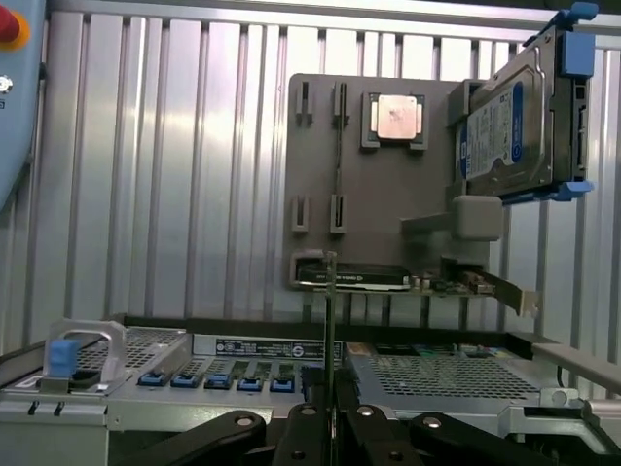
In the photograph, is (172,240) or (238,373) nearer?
(238,373)

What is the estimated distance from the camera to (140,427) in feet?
0.69

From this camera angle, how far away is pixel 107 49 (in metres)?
0.38

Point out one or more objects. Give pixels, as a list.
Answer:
- ram (331, 312)

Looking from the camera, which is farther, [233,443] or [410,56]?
[410,56]

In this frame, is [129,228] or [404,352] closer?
[404,352]

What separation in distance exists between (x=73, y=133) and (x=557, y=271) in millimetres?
513

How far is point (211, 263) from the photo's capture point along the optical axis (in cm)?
38.2

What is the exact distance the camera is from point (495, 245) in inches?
15.47

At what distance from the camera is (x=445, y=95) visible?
387mm

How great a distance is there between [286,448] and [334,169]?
0.32 meters

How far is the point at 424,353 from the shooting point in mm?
338

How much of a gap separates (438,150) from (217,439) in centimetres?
35.5

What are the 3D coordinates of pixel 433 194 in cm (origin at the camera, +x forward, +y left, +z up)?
(38.3, -12.3, 3.9)

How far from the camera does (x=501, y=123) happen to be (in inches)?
11.59

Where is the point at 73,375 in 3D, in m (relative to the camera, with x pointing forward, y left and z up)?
(0.236, 0.148, -0.089)

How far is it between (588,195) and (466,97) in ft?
0.58

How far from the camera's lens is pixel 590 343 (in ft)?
1.29
